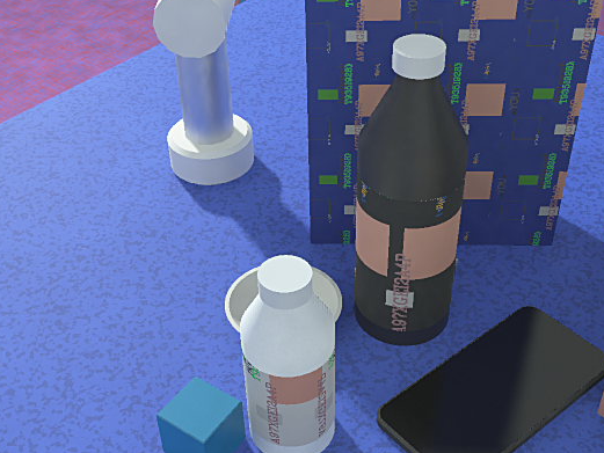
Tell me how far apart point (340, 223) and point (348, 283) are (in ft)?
0.165

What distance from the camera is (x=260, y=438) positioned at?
53.0 centimetres

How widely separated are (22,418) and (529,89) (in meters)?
0.405

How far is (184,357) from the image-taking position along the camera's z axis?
60.0 centimetres

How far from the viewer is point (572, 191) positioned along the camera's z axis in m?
0.734

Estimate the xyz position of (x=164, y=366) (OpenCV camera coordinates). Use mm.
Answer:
(-95, 97, 593)

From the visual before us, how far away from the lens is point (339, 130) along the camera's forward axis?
619 mm

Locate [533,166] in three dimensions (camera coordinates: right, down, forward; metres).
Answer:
(0.169, -0.044, 0.633)

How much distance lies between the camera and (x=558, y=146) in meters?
0.621

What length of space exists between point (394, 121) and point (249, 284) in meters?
0.191

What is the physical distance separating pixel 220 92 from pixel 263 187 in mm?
92

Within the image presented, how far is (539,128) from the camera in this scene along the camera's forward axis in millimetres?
612

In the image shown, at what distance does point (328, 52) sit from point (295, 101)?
0.280 m

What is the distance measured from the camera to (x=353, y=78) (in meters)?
0.592

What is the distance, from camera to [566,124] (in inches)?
23.99

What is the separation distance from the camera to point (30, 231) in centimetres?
71.1

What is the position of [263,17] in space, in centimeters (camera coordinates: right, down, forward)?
(-4.5, -24.4, 100.4)
